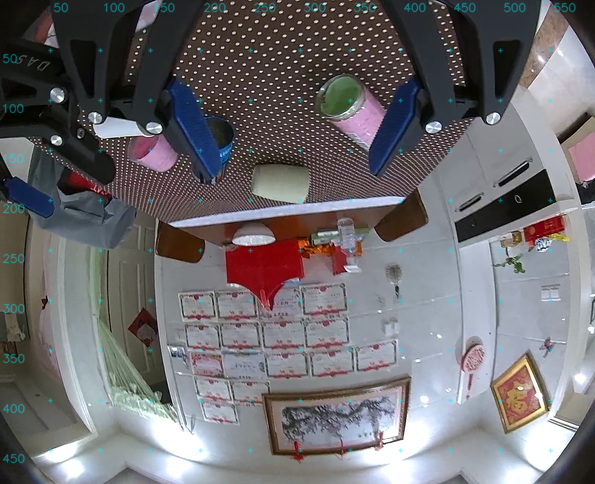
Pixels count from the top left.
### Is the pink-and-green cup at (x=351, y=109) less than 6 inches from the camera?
nope

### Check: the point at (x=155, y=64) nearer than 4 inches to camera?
yep

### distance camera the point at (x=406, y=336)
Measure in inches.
48.6 inches

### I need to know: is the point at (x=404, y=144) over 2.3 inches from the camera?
yep

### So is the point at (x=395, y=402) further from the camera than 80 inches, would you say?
nope

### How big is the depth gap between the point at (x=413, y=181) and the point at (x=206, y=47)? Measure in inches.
15.8 inches

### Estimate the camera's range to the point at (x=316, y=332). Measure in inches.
50.8 inches

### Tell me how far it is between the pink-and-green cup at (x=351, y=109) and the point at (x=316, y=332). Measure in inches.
50.7 inches

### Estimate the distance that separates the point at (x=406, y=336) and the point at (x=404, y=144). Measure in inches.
58.7 inches

